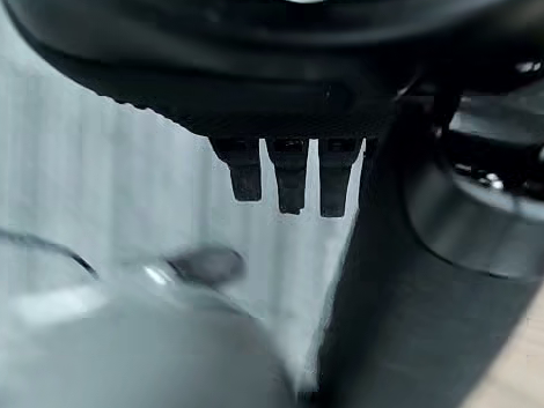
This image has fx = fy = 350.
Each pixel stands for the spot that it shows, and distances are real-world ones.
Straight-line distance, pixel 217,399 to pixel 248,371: 1.1cm.
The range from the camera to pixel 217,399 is 9.5cm.
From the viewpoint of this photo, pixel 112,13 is 5.1cm away.
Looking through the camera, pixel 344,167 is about 14.4cm away.
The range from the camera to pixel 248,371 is 10.3cm.
